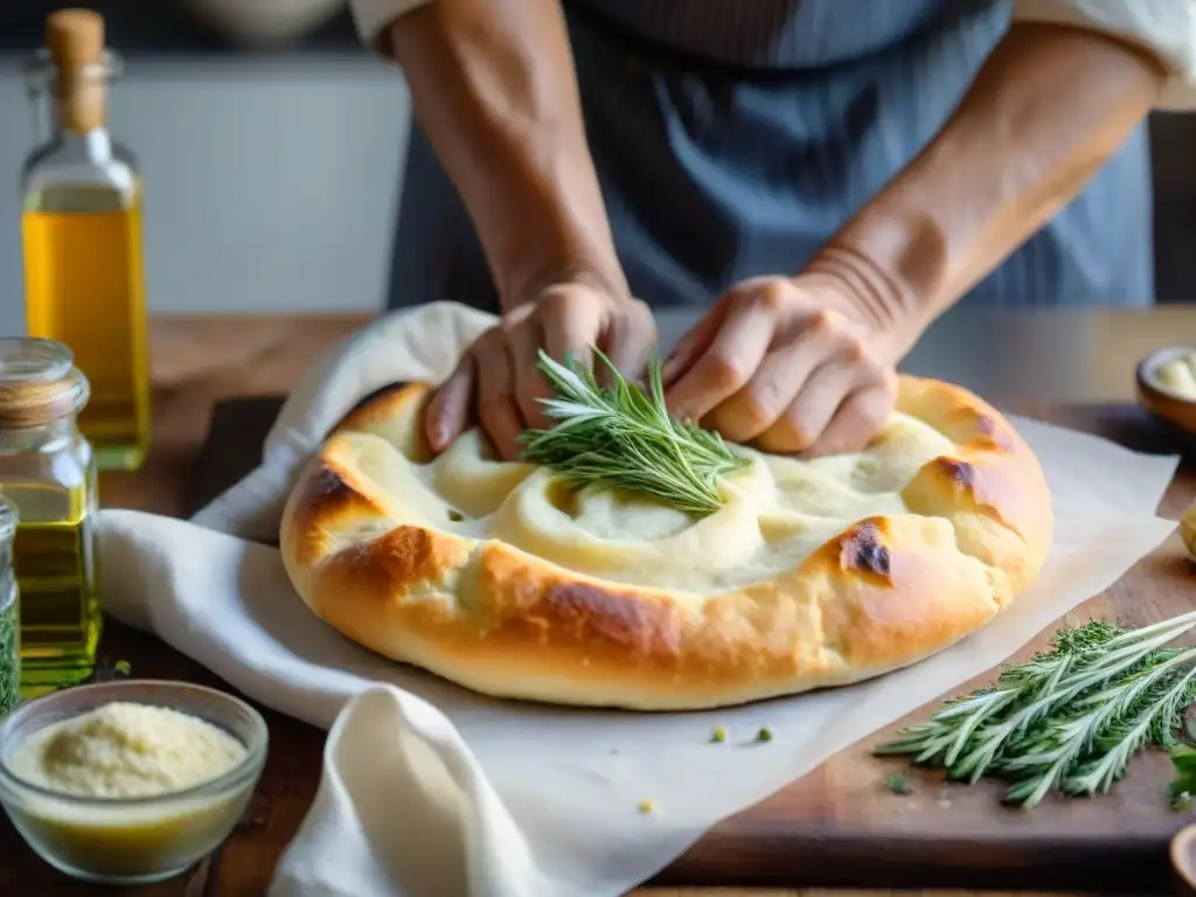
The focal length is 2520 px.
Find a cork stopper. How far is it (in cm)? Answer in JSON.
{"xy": [78, 67], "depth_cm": 128.7}
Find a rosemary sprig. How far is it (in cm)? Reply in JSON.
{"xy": [628, 438], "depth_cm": 115.2}
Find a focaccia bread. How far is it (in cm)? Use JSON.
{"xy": [668, 568], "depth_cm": 109.6}
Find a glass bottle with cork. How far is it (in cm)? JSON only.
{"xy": [87, 236], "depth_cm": 131.2}
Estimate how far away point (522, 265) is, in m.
1.39
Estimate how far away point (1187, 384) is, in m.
1.38
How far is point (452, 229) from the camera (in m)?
1.59
